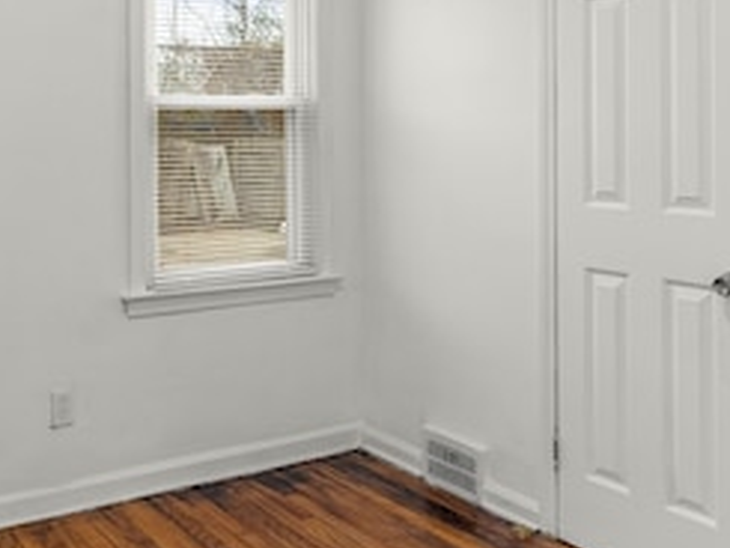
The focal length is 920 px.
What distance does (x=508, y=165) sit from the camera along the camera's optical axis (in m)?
3.19

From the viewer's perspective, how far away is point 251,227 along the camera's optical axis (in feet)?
11.9

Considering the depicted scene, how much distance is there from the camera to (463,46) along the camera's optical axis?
3.29 metres

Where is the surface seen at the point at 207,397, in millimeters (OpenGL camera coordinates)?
(-609, -457, -3511)

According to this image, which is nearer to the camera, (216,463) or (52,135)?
(52,135)

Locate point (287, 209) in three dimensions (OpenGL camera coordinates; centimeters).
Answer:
(-33, 27, -372)

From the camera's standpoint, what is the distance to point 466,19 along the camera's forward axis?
326 centimetres

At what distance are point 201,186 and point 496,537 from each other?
1577 mm

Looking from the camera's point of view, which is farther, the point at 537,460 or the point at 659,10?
the point at 537,460

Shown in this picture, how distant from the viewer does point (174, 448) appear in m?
3.44

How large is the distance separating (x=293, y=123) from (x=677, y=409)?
1735mm

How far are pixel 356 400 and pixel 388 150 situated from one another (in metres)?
1.06

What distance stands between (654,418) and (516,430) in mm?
542

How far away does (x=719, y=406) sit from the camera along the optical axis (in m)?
2.69

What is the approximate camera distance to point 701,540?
2.77m

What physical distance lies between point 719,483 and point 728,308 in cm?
47

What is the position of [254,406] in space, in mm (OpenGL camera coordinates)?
(-445, -504, -3649)

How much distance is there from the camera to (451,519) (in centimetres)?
331

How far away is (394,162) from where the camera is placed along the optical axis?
3653 mm

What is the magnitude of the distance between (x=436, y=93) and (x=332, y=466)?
151 centimetres

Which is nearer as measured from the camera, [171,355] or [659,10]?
[659,10]
